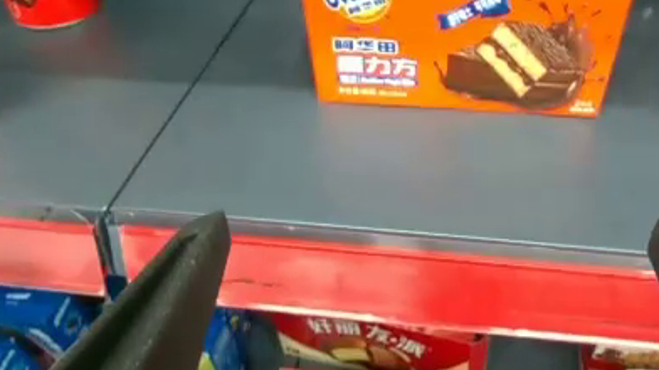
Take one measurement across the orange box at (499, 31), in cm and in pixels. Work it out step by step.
Actual size ~ 18.5 cm
Edge pixels: (308, 31), (622, 31)
Size in the image = 622 - 308 = 314 px
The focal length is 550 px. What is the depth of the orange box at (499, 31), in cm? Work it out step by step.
Distance from the camera = focal length * actual size / size in the image = 550 * 18.5 / 314 = 32.4 cm
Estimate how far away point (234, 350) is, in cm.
61.6
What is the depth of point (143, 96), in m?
0.36
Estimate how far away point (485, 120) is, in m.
0.35
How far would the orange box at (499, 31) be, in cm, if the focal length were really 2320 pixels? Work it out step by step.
Distance from the camera = focal length * actual size / size in the image = 2320 * 18.5 / 314 = 136.7 cm
